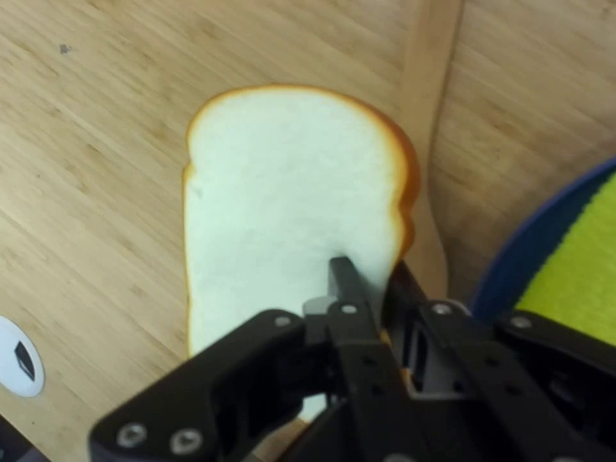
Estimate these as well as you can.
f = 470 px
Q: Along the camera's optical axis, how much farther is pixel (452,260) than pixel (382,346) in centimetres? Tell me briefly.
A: About 15.2cm further away.
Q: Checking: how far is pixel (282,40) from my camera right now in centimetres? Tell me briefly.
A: Close to 25.1cm.
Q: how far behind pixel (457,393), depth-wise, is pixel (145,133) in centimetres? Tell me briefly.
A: Roughly 20.5cm.
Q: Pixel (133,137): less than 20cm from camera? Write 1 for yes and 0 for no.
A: 0
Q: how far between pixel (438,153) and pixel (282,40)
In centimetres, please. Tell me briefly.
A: About 10.1cm, straight-line.
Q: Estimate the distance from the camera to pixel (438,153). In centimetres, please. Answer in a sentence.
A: I'd say 24.0cm.
